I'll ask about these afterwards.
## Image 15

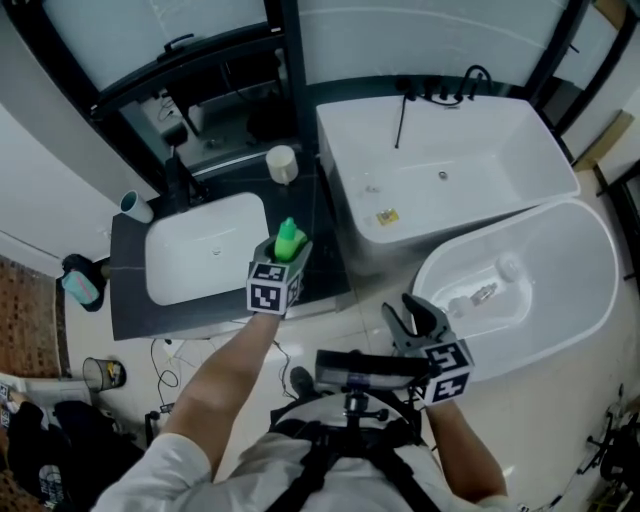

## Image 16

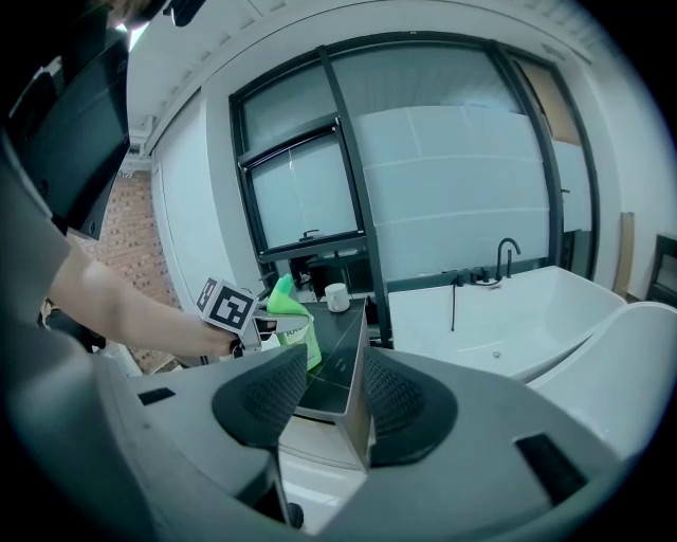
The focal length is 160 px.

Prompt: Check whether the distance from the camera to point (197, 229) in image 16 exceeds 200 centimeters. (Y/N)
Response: N

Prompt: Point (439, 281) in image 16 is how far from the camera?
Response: 103.4 centimeters

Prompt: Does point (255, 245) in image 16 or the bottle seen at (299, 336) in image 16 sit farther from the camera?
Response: Point (255, 245) in image 16

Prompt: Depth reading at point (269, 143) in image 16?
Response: 94.6 centimeters

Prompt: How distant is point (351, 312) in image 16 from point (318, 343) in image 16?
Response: 18.4 centimeters

